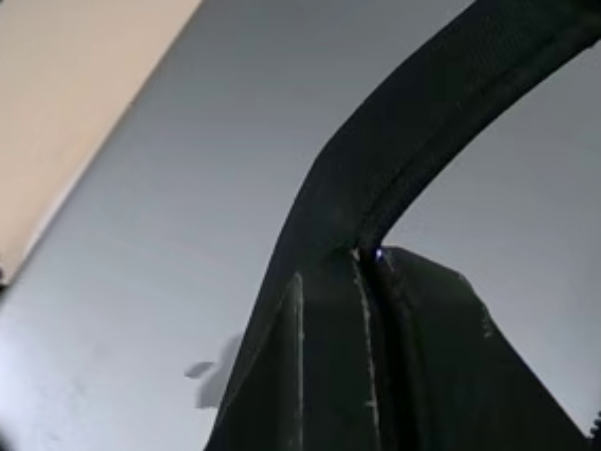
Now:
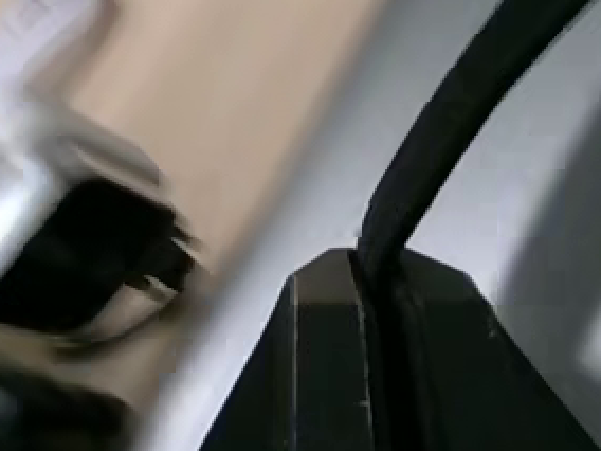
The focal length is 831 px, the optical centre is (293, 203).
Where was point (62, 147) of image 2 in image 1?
moved
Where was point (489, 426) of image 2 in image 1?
on the gripper
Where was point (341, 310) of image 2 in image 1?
on the gripper
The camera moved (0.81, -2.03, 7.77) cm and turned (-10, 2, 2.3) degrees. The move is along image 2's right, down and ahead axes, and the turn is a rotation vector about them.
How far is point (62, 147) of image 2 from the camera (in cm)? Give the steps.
Same point in image 1: it moved, so can't triangulate
Depth ~ 16.6 cm
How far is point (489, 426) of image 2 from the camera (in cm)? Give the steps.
Same point in image 1: it moves with the camera, so can't triangulate
Depth ~ 6.5 cm
